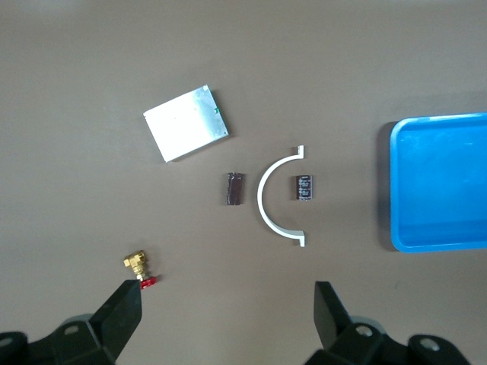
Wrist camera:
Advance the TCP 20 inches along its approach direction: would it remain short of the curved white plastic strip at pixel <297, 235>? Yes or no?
no
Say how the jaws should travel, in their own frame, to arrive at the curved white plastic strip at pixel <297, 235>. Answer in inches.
right: 4.4 inches; down: 2.9 inches; forward: 16.3 inches
